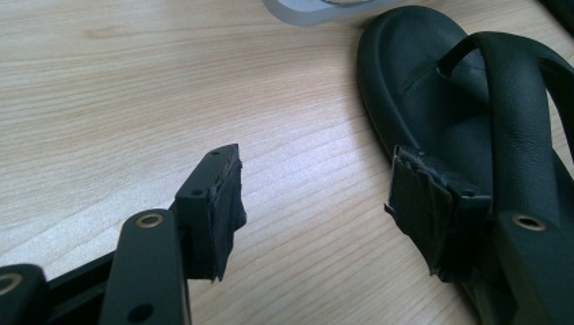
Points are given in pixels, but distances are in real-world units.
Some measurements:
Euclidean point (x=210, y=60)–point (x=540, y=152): 0.18 m
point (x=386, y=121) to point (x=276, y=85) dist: 0.07 m
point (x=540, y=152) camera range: 0.14 m
